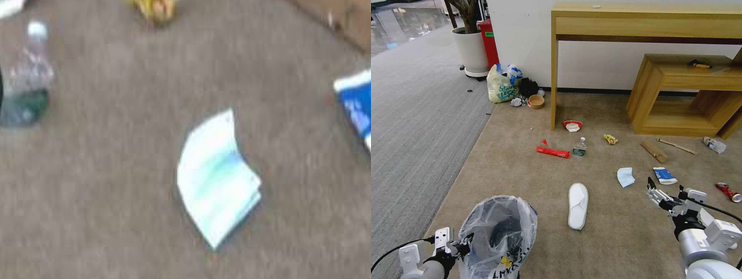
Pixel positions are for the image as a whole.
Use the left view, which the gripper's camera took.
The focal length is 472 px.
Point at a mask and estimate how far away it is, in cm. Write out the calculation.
Location: (216, 176)
Opposite edges: (179, 196), (250, 166)
Size in pixels = √((250 - 179)² + (196 - 166)²) = 77 px
Actual size ≈ 9.4 cm
Distance from the camera = focal length · actual size / size in pixels = 472 · 9.4 / 77 = 57.6 cm
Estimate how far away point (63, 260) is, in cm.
59.3
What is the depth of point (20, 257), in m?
0.60
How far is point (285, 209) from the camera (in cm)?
59.6
